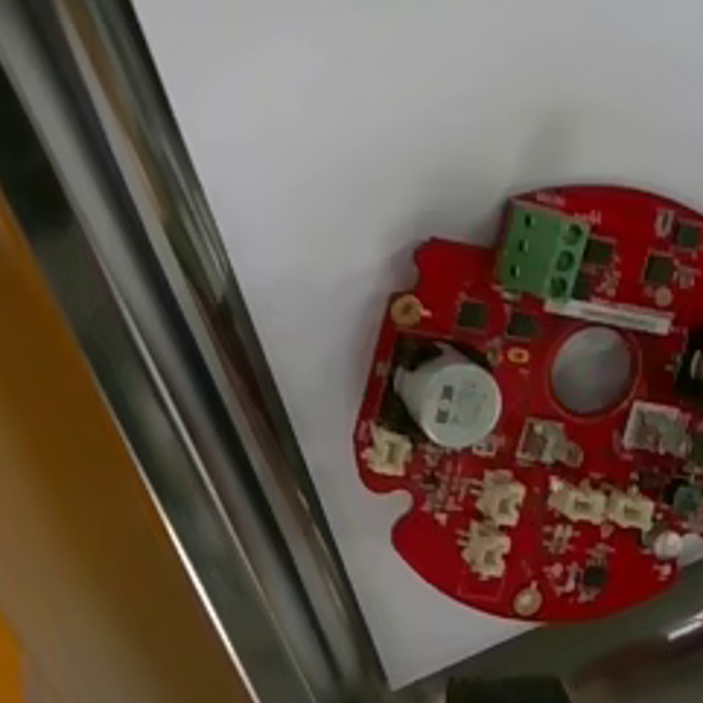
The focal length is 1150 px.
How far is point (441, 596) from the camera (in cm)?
24.7
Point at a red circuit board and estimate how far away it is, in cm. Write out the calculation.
Location: (657, 453)
Edge pixels: (530, 617), (612, 187)
Apparent size = √((612 − 530)² + (617 − 187)²) = 438 px
Actual size ≈ 9.0 cm
Distance from the camera = focal length × actual size / apparent size = 1150 × 9.0 / 438 = 23.6 cm
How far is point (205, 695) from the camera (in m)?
0.249
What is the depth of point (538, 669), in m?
0.252
